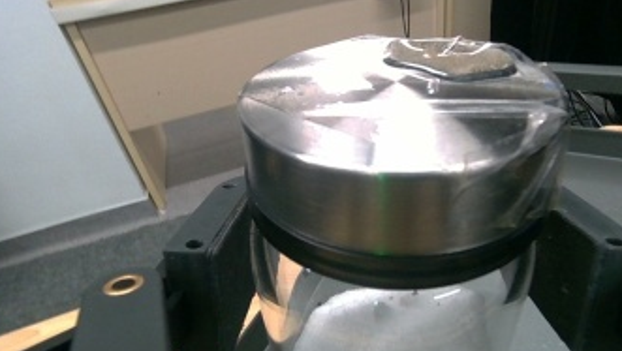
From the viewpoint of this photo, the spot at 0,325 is 1307 millimeters away.
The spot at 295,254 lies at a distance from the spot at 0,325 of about 1615 millimeters.
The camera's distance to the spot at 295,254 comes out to 68 millimeters.
